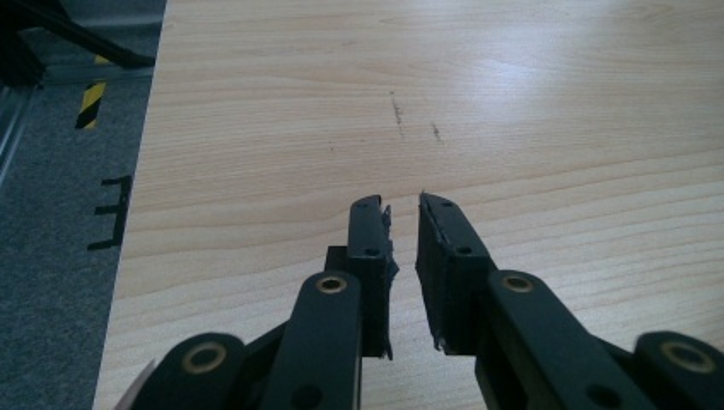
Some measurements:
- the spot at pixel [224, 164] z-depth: 201 millimeters
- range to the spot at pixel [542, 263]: 177 millimeters
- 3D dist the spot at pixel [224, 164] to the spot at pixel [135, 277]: 71 millimeters
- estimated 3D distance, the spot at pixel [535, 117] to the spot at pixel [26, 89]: 1531 millimeters
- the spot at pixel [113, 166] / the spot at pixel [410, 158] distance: 1088 millimeters
